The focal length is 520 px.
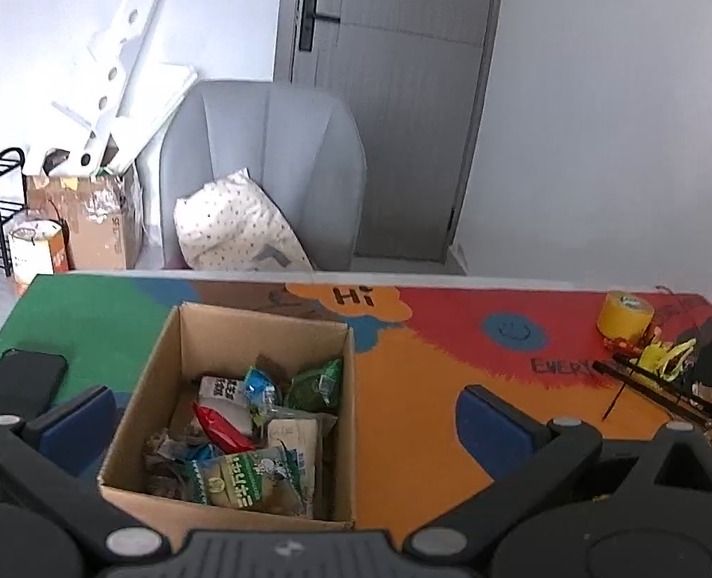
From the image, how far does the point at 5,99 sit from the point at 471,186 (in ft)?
6.71

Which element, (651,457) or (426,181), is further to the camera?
(426,181)

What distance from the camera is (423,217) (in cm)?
233.3

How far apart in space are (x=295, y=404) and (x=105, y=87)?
1773 millimetres

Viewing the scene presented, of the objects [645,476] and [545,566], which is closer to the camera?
[545,566]

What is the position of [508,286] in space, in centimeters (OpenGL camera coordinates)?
(23.8, 0.2, -78.9)

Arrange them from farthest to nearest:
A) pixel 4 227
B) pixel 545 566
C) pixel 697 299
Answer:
pixel 4 227
pixel 697 299
pixel 545 566

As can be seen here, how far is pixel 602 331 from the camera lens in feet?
2.32

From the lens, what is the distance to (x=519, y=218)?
71.35 inches

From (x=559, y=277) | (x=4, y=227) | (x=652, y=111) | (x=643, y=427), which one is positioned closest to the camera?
(x=643, y=427)

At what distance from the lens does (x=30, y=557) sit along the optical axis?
4.9cm

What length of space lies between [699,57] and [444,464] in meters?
1.07

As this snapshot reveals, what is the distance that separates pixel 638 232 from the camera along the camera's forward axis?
118.0cm

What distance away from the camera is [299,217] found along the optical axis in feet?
4.03

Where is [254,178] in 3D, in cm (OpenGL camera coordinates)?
(-23.7, 26.2, -119.9)

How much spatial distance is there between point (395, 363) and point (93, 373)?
329mm

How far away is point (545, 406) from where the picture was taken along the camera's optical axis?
553mm

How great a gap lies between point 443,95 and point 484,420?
213.3cm

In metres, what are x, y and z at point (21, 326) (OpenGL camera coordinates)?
(-0.386, -0.048, -0.517)

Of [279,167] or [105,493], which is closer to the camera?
[105,493]

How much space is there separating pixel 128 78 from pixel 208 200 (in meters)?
1.07

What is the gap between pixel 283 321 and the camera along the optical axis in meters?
0.45

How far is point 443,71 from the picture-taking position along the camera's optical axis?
78.92 inches
